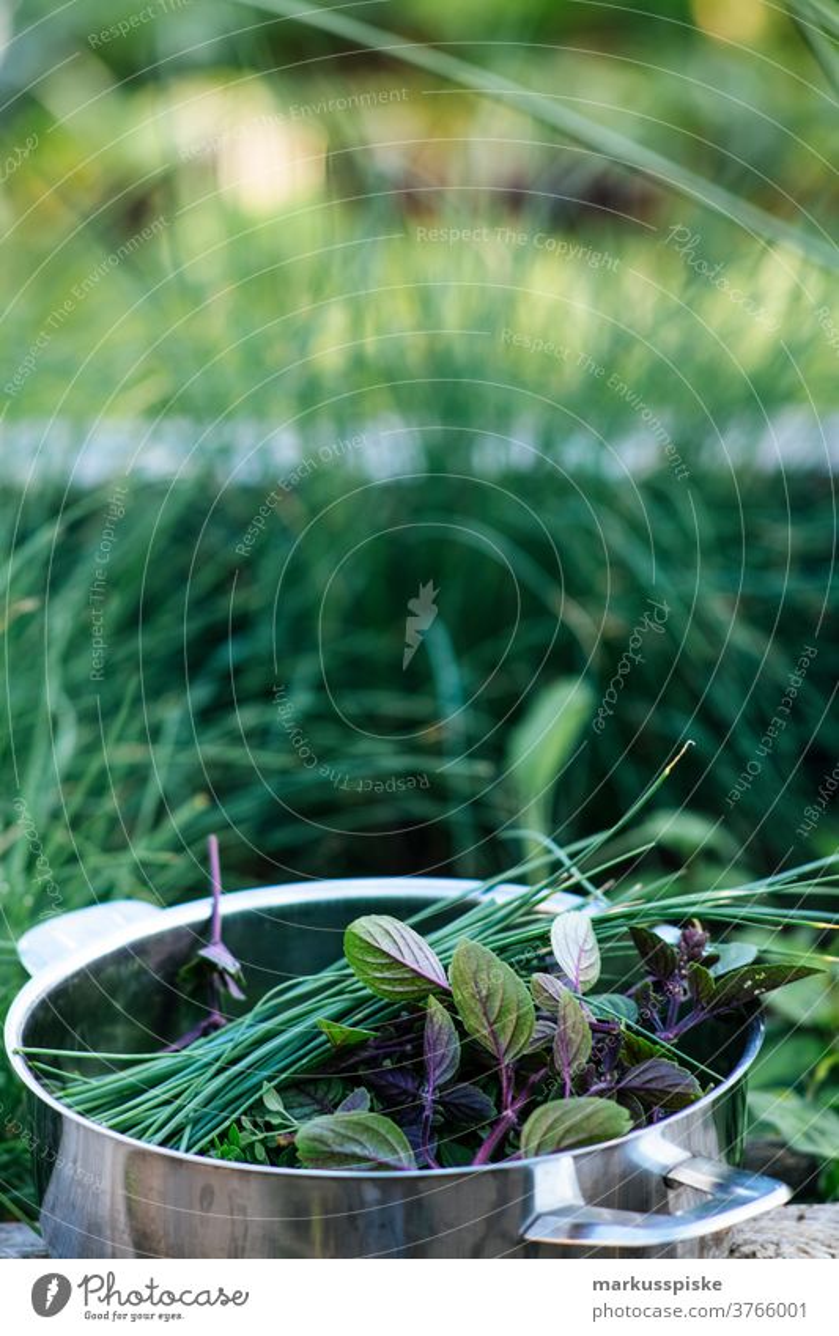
Query: What's the z-distance of the metal pot interior from the camera? Answer in inches. Just the number.
Result: 33.9
Query: Order the purple stem at pixel (214, 891) and the green basil leaf at pixel (491, 1001) by distance to the camera: which is closest?
Result: green basil leaf
Query: From this vantage point, how far off is the pot handle at pixel (658, 1225)? Answer in inches. Just the number.
Result: 26.1
Query: What's the real length of the metal pot interior, longest dimension? Answer in inches. Just the number.
Result: 10.4
